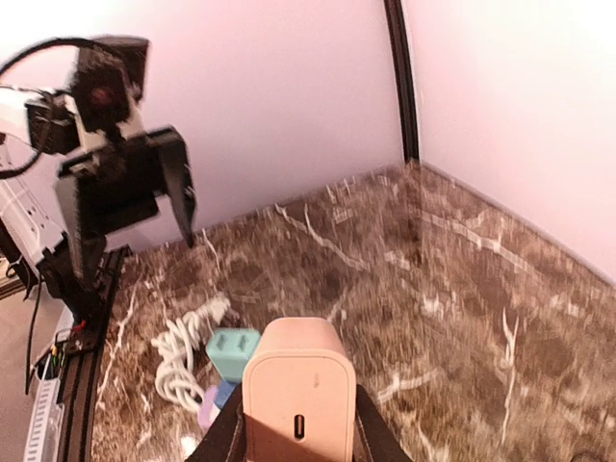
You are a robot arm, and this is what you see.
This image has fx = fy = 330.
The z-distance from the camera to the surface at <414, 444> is 250 millimetres.
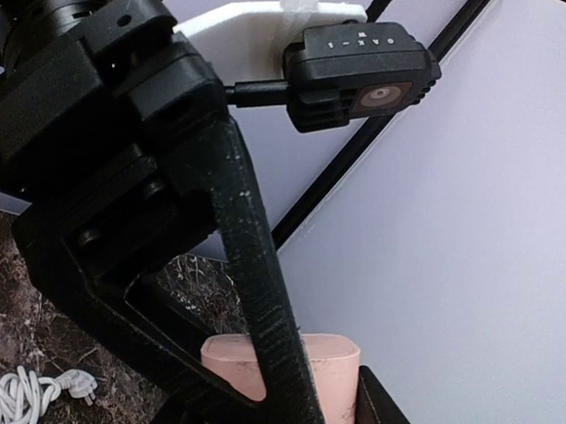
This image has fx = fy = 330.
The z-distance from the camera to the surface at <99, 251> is 66 millimetres.
